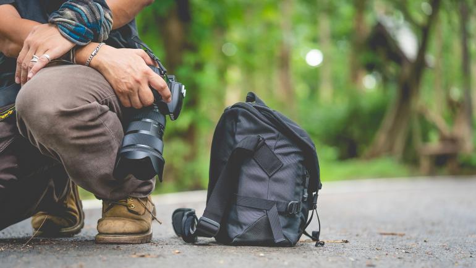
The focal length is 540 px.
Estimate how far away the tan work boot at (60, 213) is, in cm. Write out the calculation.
Edges: (32, 236), (79, 193)
True size ≈ 32.7 cm
Size in the image = √((79 − 32)² + (236 − 193)²) = 64 px
Distance = focal length × true size / size in the image = 540 × 32.7 / 64 = 275.9 cm
